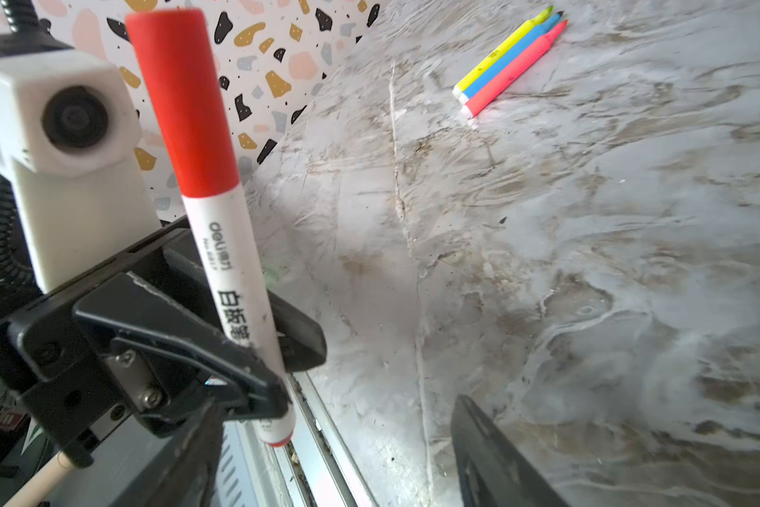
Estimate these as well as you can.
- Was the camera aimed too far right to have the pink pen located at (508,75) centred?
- No.
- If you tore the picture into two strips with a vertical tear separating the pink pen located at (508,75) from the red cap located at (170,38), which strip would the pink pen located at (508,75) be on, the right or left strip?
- Right.
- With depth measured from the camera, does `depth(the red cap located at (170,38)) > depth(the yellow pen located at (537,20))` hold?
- No.
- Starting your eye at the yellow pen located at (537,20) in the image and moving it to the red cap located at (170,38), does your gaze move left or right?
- Left.
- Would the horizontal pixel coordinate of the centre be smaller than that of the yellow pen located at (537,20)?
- Yes.
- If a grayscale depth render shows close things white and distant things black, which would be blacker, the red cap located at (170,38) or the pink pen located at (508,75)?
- The pink pen.
